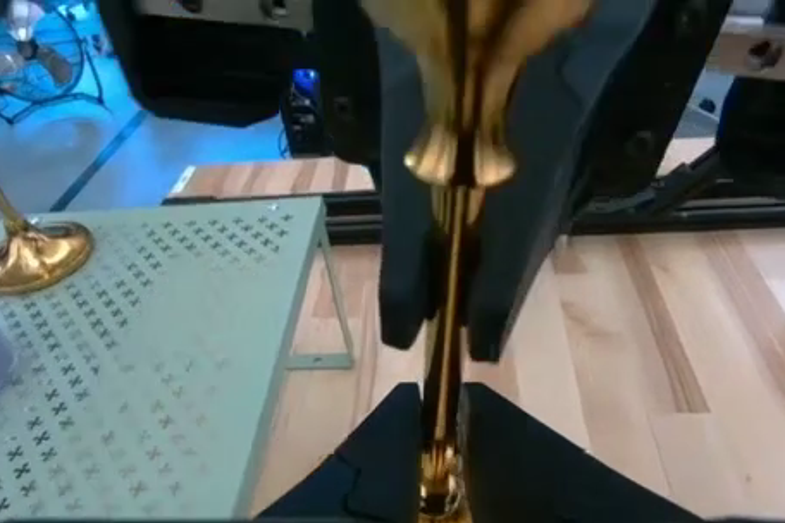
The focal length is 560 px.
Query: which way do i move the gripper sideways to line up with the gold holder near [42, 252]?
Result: left
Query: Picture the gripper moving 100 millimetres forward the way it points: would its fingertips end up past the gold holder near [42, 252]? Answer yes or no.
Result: No
